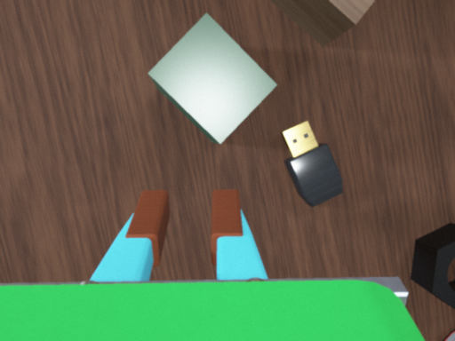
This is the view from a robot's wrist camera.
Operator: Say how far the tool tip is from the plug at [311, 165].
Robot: about 5.9 cm
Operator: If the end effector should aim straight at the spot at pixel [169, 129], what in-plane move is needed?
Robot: 1.1 cm left; 1.2 cm up
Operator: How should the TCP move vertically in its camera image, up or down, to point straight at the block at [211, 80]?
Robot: up
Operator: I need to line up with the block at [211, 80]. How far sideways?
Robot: 0.8 cm right
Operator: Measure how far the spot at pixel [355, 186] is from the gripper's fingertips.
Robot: about 8.3 cm
